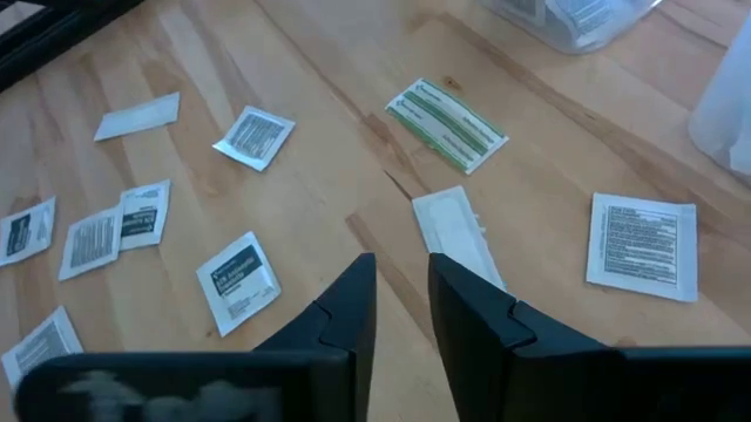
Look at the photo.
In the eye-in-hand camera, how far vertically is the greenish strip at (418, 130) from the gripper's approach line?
up by 1.1 cm
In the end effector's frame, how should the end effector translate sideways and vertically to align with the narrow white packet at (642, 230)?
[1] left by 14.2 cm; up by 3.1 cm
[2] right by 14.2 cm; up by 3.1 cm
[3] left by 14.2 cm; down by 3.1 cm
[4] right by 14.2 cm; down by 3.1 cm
[4]
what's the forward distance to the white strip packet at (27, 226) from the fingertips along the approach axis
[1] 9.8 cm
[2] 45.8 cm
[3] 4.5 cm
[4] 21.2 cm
[4]
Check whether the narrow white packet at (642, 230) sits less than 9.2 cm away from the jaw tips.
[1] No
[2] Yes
[1]
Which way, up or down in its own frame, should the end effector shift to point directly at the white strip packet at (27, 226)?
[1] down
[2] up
[1]
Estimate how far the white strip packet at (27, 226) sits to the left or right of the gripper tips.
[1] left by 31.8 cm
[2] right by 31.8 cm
[1]
